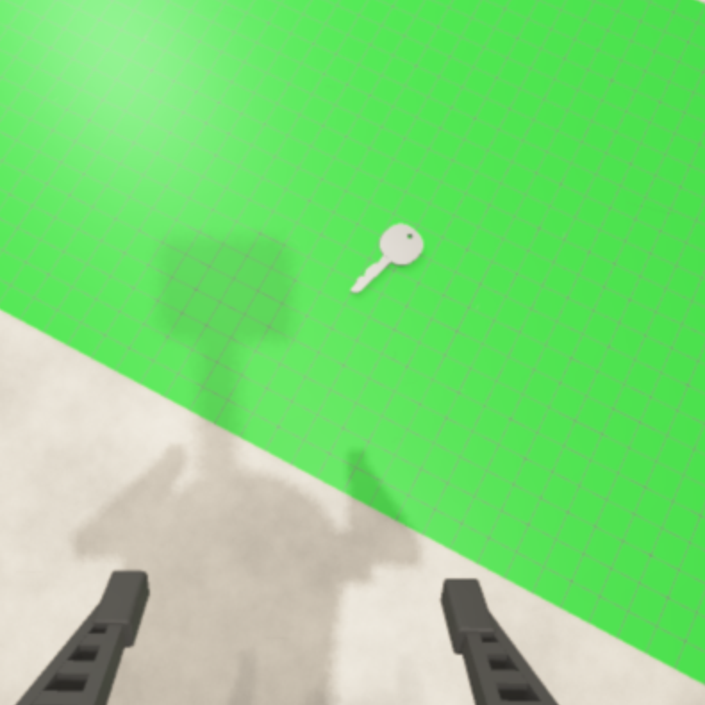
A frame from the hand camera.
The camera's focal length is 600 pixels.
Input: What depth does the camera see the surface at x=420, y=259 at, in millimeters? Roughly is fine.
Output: 409 millimetres.
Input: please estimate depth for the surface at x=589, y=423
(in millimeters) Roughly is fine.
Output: 389 millimetres.
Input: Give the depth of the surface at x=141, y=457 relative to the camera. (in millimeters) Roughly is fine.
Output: 361 millimetres.
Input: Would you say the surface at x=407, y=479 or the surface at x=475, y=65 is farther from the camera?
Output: The surface at x=475, y=65.
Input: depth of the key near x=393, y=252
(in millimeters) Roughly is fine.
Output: 404 millimetres.
